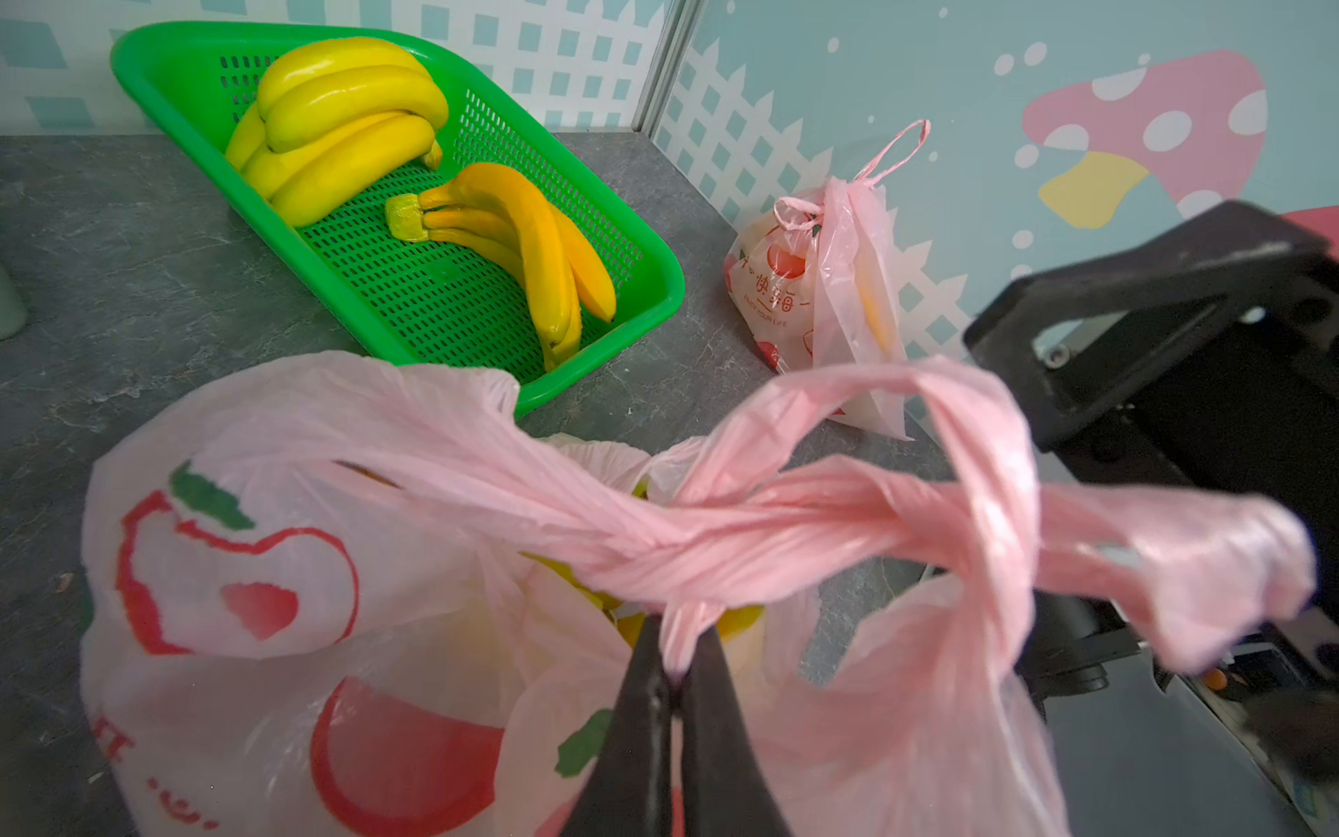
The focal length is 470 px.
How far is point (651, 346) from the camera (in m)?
0.505
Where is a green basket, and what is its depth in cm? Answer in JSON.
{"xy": [425, 303], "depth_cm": 40.8}
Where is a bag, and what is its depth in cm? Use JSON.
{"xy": [811, 283], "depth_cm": 49.5}
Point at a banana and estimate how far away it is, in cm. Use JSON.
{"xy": [346, 94], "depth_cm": 36.4}
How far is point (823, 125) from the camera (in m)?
0.655
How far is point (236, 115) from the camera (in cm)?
37.9
